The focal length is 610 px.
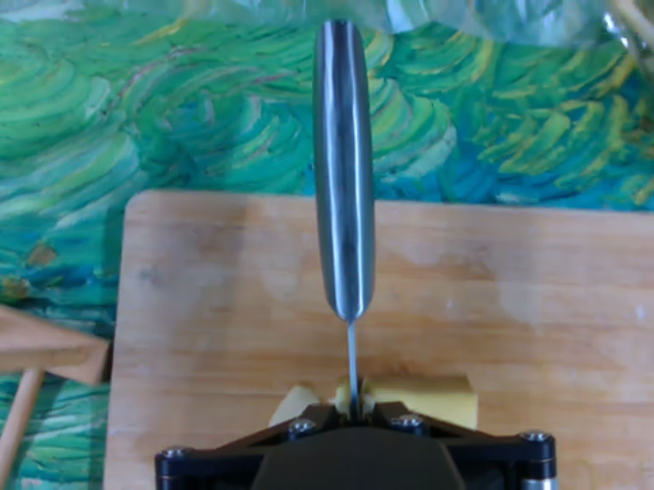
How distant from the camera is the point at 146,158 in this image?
314 millimetres

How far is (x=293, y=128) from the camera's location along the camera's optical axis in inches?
12.36

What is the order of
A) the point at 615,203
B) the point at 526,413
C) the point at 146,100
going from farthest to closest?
the point at 146,100 > the point at 615,203 > the point at 526,413

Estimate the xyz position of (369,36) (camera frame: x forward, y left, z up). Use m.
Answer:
(0.318, -0.022, 0.107)

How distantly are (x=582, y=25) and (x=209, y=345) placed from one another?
0.24 meters

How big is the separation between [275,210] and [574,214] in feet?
0.46

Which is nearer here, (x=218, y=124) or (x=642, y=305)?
(x=642, y=305)

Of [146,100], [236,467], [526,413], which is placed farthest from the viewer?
[146,100]

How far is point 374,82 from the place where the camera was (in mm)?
316

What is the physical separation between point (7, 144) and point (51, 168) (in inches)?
1.00

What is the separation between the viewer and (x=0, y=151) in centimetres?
31.8

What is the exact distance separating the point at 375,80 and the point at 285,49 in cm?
4.9

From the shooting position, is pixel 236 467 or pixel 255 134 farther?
pixel 255 134

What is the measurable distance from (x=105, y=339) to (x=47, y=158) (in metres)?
0.10

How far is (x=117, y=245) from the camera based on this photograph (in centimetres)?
30.8

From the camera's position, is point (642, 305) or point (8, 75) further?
point (8, 75)

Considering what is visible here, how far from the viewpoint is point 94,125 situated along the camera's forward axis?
0.32 meters

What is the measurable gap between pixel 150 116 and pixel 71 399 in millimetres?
143

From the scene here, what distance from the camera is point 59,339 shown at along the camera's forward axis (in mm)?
291

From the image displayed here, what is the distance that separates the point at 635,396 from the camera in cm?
27.1

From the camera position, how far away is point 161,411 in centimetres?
28.0

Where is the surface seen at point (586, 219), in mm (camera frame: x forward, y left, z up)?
(285, -122, 12)

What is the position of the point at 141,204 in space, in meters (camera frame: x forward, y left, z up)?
(0.296, 0.087, 0.019)
